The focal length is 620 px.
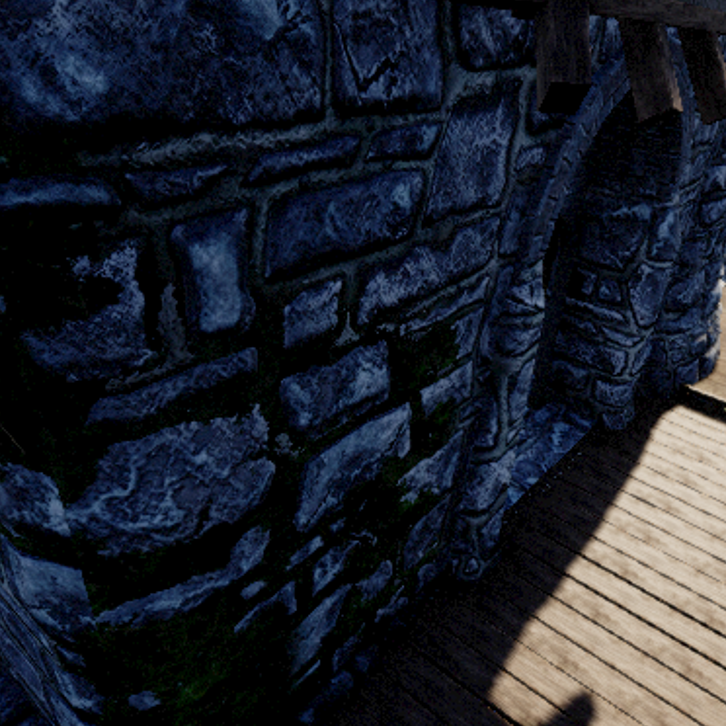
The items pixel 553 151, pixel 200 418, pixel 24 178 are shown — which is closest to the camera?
pixel 24 178

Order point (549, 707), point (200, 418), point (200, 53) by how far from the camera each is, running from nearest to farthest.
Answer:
point (200, 53), point (200, 418), point (549, 707)

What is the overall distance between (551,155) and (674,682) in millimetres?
4258

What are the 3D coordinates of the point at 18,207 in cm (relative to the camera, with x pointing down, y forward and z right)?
(-47, 209, -103)

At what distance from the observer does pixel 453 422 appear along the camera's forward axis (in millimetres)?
4662

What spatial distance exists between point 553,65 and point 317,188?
110 centimetres

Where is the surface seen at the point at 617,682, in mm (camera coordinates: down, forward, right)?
(2593, 4726, 2068)

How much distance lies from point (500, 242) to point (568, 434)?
4.18 metres

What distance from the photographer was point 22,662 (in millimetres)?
4020

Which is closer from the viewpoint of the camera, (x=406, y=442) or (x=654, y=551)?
(x=406, y=442)

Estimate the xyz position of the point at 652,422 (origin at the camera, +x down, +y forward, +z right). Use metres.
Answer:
(0.81, 8.01, 3.95)

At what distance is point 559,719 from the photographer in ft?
14.7

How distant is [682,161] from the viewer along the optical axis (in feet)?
20.2

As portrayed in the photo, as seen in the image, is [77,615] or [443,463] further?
[443,463]

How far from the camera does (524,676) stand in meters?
4.79

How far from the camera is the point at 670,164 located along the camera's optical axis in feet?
20.4

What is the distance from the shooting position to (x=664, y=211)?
256 inches

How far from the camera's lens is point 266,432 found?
3160 millimetres

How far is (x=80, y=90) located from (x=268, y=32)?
2.38 ft

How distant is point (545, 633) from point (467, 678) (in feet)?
2.75

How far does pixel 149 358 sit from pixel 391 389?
167 cm

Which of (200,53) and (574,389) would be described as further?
(574,389)

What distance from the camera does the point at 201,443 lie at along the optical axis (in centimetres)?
288
